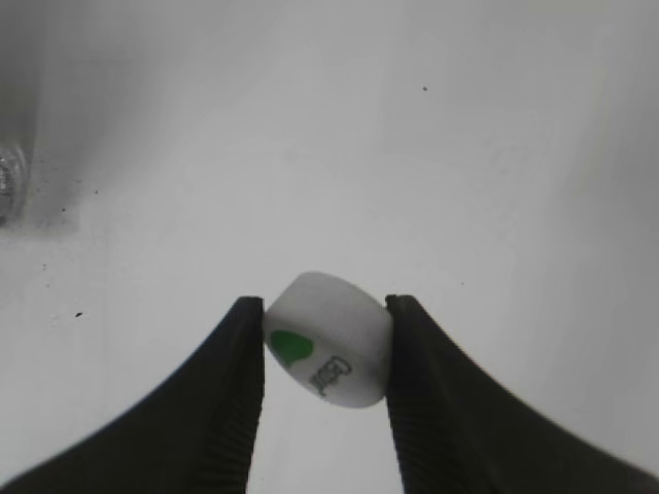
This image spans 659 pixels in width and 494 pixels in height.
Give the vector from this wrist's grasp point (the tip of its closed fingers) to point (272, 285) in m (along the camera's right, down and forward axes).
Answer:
(-0.028, 0.002, 0.124)

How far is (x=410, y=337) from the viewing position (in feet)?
0.316

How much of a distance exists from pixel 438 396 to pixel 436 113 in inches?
6.13

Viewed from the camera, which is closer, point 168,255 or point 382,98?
point 382,98

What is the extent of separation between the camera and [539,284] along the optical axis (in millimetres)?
218

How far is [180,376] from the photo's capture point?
0.084 metres

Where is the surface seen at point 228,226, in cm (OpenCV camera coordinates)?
(-5.0, -0.1, 24.4)

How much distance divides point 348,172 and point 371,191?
0.044 feet

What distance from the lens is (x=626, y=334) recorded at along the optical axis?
0.214 meters

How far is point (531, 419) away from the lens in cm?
7.2

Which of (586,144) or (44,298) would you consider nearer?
(586,144)

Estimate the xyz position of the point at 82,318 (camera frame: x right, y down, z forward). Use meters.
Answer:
(-0.134, 0.049, 0.274)

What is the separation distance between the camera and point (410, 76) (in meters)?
0.211

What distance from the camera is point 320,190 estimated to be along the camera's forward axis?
23.0 cm

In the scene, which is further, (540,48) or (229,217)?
(229,217)

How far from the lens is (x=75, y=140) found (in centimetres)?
25.1

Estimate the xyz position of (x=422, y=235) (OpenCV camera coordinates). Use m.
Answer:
(0.040, 0.003, 0.223)

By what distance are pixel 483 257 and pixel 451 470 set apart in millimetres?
163

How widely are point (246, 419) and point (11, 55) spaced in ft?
0.784

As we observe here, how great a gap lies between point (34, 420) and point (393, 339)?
279mm

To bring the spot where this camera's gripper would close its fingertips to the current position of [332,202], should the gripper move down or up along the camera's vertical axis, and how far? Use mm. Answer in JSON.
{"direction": "up", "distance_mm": 37}

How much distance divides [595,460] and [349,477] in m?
0.221

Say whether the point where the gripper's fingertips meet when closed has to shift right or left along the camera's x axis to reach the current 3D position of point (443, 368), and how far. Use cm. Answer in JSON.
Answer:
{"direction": "right", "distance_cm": 2.0}

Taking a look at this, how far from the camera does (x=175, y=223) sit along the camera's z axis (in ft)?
0.823

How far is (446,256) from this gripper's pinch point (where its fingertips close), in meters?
0.115
